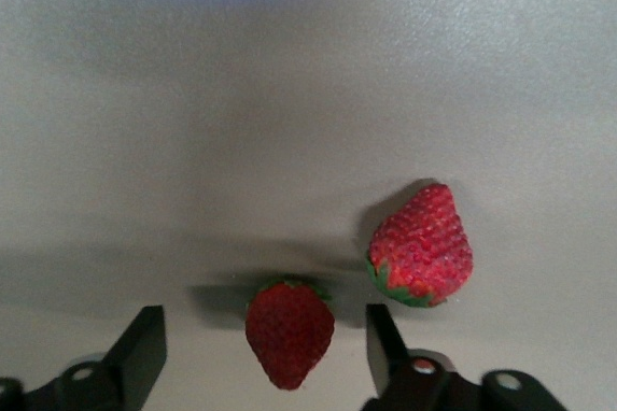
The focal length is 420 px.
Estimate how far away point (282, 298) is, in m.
0.142
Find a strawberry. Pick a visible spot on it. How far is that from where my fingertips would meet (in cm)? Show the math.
Where the fingertips would meet: at (266, 319), depth ~ 16.4 cm
Strawberry: at (421, 254), depth ~ 12.1 cm
Ahead = object depth - fingertip depth = 12.1 - 16.4 = -4.3 cm
Right of the fingertips ~ 4.8 cm
Down from the fingertips ~ -3.4 cm
Total distance = sqrt(ahead**2 + right**2 + down**2) = sqrt((-4.3)**2 + 4.8**2 + (-3.4)**2) = 7.3 cm
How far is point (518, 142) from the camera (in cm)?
12.9
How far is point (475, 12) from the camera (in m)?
0.116
